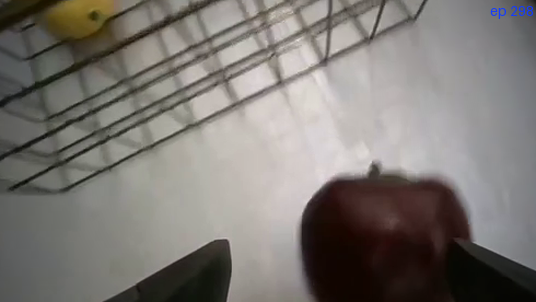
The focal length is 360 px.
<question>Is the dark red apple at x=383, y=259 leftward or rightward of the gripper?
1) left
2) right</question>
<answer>2) right</answer>
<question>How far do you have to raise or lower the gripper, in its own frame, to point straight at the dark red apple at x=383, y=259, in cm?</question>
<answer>1 centimetre down</answer>
